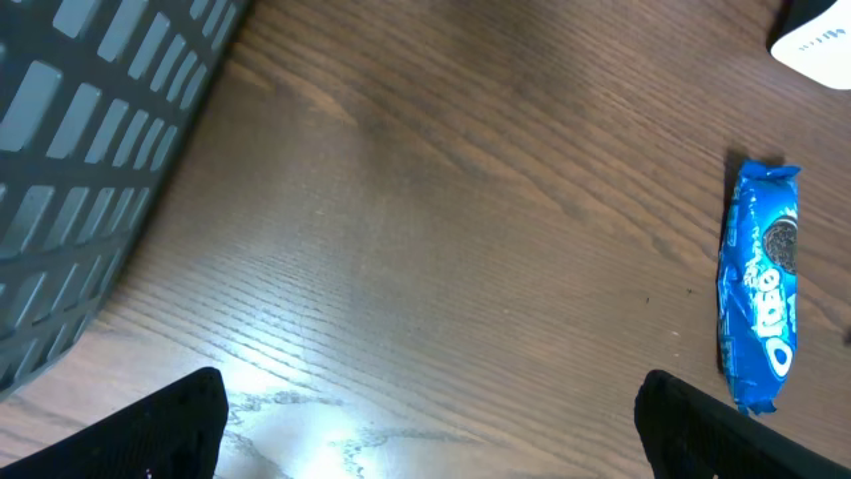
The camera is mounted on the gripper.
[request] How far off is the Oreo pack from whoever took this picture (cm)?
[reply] around 33.4 centimetres
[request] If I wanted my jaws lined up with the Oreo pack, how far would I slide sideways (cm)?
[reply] right by 25.8 centimetres
